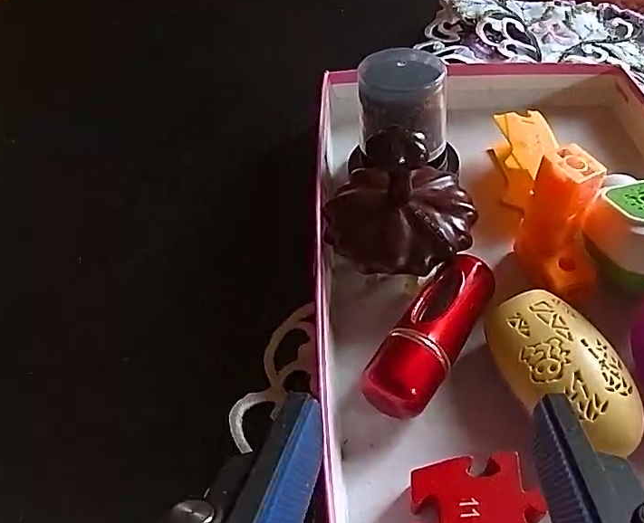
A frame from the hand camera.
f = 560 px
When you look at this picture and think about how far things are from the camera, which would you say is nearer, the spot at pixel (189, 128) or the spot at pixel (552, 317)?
spot at pixel (552, 317)
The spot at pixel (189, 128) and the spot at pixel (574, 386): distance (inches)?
11.0
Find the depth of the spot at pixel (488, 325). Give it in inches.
8.1
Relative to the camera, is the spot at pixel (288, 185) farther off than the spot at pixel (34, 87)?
No
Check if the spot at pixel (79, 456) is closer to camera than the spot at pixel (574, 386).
No
